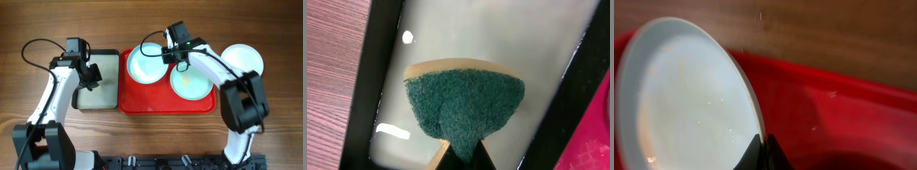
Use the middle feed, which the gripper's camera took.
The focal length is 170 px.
Need to align with the green sponge @ (464, 108): what's my horizontal and vertical correction? left 0.0 centimetres, up 2.7 centimetres
